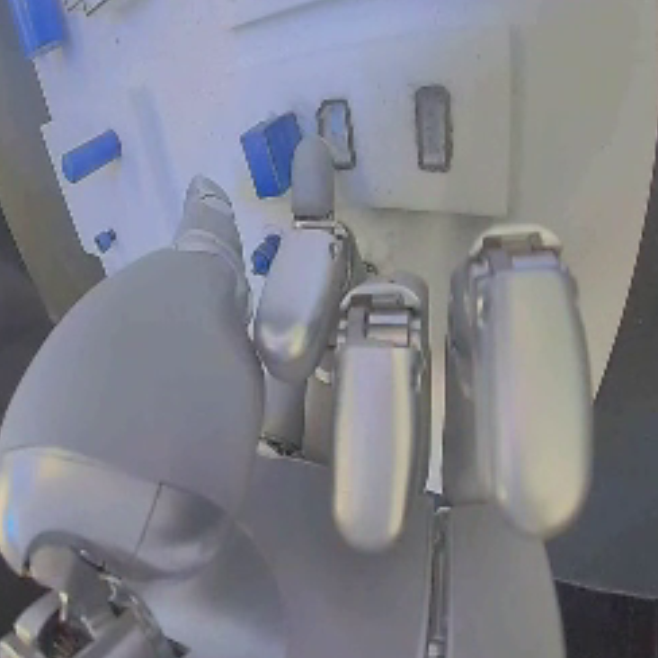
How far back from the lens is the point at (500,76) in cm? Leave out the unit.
9.9
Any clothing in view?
no
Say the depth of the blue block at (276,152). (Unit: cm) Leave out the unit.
12.7
